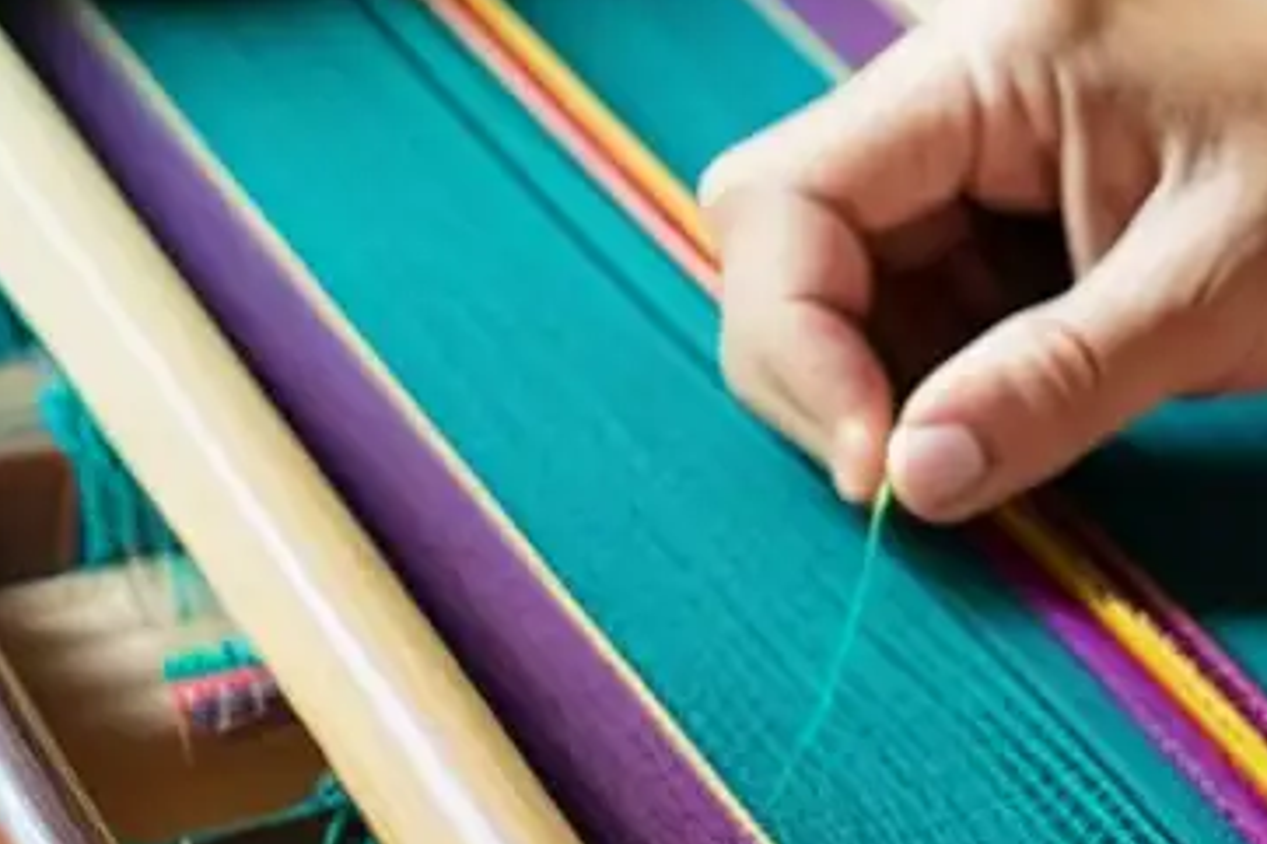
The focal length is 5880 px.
measured depth of the green thread located at (838, 646)	1.21 m
